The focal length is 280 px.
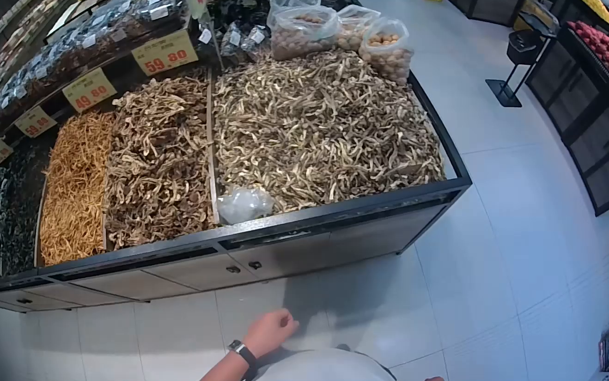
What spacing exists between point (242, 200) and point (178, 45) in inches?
23.58

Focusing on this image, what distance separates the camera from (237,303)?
147.8 cm

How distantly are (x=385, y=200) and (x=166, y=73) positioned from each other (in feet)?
3.020

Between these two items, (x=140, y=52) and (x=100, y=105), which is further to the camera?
(x=100, y=105)

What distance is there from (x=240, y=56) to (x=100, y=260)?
2.986 ft

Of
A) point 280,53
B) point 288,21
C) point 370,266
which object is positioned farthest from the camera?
point 370,266

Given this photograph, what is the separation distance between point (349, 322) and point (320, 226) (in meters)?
0.810

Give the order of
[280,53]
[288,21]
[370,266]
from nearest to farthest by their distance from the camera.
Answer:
1. [288,21]
2. [280,53]
3. [370,266]

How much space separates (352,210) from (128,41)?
0.959 meters

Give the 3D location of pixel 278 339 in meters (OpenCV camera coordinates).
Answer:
(-0.052, 0.290, 0.500)

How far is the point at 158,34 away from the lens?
76.2cm

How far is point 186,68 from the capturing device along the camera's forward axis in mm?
1015

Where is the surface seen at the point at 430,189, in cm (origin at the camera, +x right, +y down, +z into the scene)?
(40.0, -1.1, 84.1)

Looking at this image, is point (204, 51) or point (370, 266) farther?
point (370, 266)

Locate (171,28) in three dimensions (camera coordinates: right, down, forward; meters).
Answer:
(-0.442, -0.554, 0.765)

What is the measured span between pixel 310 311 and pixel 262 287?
0.299 m

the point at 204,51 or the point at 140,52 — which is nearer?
the point at 140,52

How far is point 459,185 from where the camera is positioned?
82.4 cm

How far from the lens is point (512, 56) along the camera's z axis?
175.2 centimetres

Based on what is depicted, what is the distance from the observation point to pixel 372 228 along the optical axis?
3.265 feet

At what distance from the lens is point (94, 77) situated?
770 millimetres

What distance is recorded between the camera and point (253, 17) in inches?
41.71

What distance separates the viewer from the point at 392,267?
1.559m
